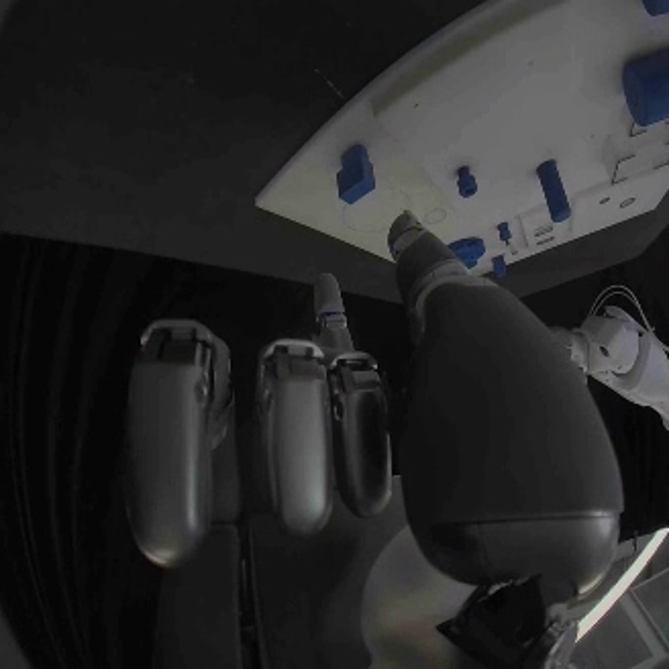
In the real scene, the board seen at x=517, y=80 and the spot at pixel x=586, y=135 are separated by 11 cm, point to point.
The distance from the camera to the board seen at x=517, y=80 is 9 cm.
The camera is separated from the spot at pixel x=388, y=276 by 39 cm.
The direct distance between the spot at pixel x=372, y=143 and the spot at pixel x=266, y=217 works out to 11 cm.
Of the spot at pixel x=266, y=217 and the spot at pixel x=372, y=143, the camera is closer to the spot at pixel x=372, y=143.
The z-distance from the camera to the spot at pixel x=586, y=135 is 13 cm.
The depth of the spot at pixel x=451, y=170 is 16 cm.
